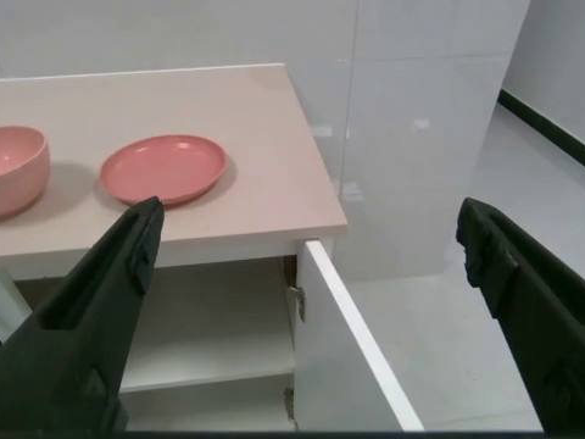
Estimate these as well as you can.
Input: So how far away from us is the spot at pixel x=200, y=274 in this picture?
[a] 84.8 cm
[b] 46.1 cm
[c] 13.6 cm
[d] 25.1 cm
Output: [a] 84.8 cm
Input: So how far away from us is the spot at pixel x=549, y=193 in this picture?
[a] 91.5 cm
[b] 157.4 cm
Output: [b] 157.4 cm
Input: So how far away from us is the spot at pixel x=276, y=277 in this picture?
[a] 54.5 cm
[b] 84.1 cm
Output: [b] 84.1 cm
